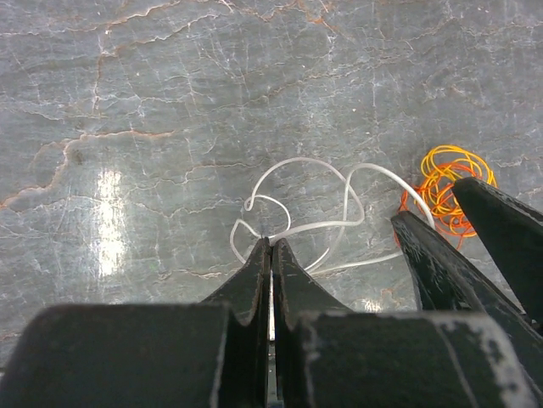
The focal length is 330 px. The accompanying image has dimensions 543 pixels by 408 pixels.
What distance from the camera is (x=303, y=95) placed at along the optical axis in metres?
0.302

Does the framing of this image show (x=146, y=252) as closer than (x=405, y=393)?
No

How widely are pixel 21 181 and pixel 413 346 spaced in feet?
0.965

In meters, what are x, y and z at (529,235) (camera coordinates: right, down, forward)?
(0.100, 0.012, 0.130)

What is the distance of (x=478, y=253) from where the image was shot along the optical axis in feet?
1.215

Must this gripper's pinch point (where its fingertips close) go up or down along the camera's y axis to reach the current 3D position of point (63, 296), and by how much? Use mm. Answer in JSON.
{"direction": "down", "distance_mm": 51}

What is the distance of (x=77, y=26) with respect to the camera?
249mm

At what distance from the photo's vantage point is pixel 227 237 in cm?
28.9

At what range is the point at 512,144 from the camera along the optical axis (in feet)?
1.239

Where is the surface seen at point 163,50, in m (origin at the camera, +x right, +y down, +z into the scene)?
(-0.092, -0.124, 0.267)

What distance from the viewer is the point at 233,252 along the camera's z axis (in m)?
0.291

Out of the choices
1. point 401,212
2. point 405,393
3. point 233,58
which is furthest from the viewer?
point 233,58

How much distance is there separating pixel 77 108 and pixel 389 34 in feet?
0.948

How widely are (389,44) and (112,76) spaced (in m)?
0.256

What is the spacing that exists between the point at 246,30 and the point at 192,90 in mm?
72

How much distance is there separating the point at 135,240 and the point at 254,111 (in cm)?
14.6

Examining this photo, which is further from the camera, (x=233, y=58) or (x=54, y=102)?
(x=233, y=58)

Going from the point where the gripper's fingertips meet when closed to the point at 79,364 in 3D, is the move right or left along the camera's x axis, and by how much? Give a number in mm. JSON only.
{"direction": "left", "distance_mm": 16}

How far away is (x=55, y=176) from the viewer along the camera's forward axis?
249 millimetres

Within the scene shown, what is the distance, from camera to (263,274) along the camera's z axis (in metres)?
0.103

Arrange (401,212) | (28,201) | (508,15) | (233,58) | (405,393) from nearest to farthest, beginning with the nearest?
(405,393) < (401,212) < (28,201) < (233,58) < (508,15)

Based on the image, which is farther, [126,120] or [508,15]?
[508,15]

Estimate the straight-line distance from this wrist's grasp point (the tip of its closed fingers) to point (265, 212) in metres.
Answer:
0.149

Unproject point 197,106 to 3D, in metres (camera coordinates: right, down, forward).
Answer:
(-0.066, -0.082, 0.276)

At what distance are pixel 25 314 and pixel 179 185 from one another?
14.9 cm

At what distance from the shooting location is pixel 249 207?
0.961 ft

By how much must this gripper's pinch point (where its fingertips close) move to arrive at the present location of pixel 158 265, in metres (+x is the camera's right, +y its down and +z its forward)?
(-0.095, 0.031, 0.124)
